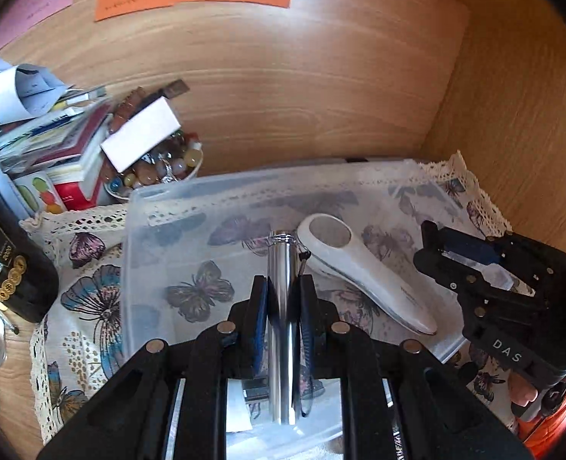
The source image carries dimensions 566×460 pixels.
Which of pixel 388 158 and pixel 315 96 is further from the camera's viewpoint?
pixel 388 158

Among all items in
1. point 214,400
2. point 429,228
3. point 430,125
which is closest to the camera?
point 214,400

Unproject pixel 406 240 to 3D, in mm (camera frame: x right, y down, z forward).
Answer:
(137, 13, 235)

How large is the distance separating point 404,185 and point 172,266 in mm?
312

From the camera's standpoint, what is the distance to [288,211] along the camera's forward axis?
23.7 centimetres

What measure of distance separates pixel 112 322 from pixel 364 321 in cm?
19.6

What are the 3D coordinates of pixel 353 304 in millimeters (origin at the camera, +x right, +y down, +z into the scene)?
(57, 61, 179)

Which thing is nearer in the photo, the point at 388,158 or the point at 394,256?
the point at 394,256

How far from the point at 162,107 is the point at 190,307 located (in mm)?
162

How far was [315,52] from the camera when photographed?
0.22 meters

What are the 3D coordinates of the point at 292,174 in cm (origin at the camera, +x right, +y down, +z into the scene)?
(1.1, -6.1, 25.1)

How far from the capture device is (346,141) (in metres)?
0.34

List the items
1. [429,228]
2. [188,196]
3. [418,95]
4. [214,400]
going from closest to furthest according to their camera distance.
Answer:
[214,400]
[429,228]
[188,196]
[418,95]

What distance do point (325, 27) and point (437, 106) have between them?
268 millimetres

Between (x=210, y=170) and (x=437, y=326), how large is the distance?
311 millimetres

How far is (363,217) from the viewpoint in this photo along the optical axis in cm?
24.9

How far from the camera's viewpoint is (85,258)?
0.15 meters

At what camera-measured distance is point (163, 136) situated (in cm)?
17.2

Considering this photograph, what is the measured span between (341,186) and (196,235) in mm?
178

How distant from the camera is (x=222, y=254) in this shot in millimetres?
195

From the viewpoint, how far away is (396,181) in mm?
304

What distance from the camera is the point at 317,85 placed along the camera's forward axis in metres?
0.25

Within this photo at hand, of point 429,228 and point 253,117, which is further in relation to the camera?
point 253,117
